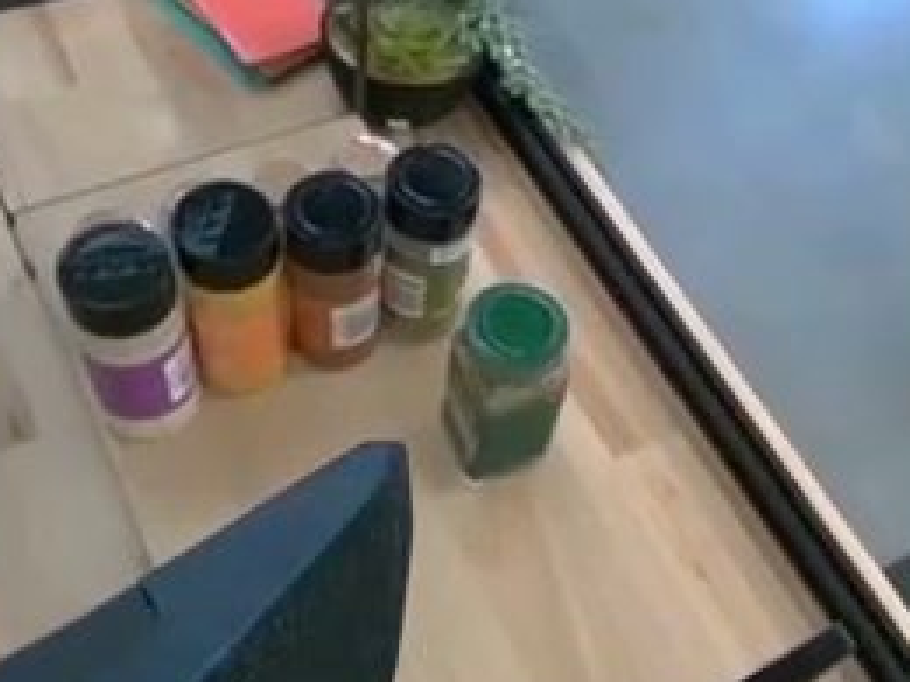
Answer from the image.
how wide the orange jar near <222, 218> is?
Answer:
41 millimeters
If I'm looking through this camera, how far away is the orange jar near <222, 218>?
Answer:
479 millimeters
